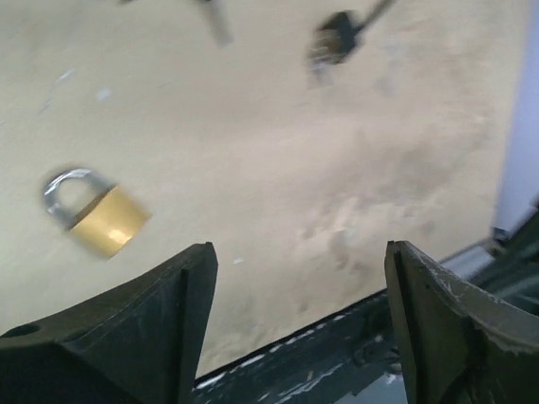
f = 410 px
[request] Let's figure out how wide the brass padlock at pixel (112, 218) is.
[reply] 3.6 cm
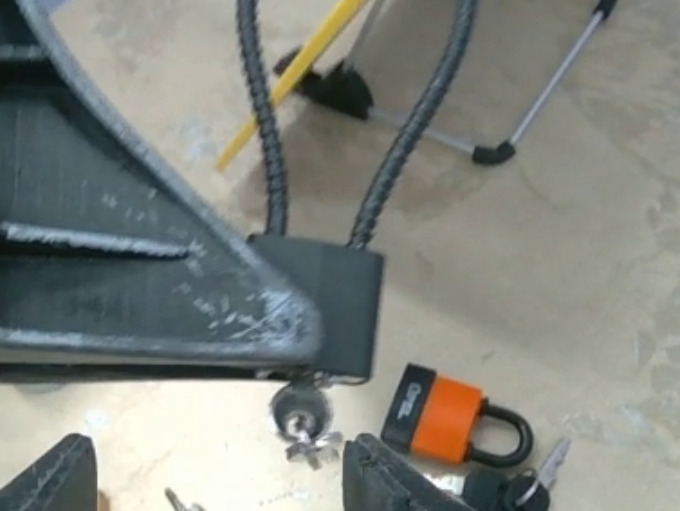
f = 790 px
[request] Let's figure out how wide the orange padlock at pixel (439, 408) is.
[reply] 4.1 cm
